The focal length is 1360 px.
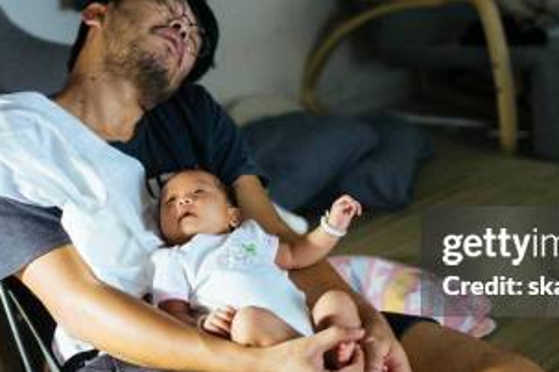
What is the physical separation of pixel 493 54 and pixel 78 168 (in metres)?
2.65

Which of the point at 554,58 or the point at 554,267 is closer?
the point at 554,267

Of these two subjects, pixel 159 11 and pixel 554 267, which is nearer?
pixel 159 11

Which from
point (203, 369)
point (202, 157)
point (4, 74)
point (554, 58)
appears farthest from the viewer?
point (554, 58)

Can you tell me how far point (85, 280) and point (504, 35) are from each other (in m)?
2.83

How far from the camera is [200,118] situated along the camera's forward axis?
219 centimetres

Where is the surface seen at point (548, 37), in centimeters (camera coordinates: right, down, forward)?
(88, -49, 443)

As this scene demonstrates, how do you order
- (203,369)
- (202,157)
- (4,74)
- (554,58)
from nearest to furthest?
(203,369), (202,157), (4,74), (554,58)

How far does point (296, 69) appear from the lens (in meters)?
4.87

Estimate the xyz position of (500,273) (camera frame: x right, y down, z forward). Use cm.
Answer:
(38, 15, 232)

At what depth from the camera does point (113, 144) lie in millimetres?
2038

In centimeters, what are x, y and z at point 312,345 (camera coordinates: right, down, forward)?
(4, 20, 175)

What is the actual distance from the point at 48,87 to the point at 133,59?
134 cm

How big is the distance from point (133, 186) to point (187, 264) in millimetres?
148

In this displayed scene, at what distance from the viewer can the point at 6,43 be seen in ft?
11.2

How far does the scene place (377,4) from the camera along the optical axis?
4.84m

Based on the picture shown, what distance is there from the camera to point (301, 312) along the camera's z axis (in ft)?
6.32

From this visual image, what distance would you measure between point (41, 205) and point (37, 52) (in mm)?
1557

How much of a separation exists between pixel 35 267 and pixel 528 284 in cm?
99

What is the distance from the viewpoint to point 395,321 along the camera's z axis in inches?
80.9

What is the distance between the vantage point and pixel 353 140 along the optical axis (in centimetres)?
370

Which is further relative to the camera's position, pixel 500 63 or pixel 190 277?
pixel 500 63

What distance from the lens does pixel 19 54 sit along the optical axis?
11.1 ft
